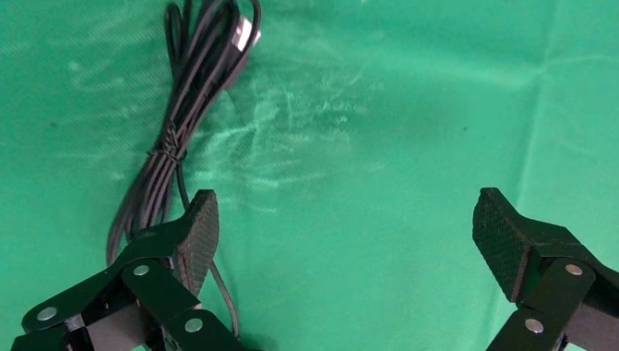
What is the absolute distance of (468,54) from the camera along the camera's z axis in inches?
8.22

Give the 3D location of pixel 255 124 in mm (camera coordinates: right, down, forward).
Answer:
(-25, -24, 191)

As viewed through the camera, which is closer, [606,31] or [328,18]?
[328,18]

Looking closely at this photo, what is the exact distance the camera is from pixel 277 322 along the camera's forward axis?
0.216 m

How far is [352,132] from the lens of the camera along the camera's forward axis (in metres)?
0.203

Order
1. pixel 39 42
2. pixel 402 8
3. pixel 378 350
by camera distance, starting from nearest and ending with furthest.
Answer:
pixel 39 42, pixel 402 8, pixel 378 350

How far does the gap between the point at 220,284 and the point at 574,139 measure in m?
0.220

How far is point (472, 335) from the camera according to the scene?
0.252 metres

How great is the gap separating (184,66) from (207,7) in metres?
0.026

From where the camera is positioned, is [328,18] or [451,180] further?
[451,180]

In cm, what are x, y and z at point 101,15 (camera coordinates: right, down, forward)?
(-8.6, -6.6, 16.9)

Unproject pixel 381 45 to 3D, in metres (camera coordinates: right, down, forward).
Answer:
(0.036, -0.064, 0.197)

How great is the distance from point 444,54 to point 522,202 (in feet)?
0.338

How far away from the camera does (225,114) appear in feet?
0.613

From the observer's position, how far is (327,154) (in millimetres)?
202

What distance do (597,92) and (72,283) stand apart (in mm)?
303

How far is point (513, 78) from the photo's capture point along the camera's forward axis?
218 mm

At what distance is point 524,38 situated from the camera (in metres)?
0.214

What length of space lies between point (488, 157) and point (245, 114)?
0.137 meters

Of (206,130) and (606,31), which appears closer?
(206,130)

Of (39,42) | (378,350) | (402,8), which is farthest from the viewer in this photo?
(378,350)

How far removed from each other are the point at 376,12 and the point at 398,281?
0.475 ft

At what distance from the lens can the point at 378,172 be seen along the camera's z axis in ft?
0.692
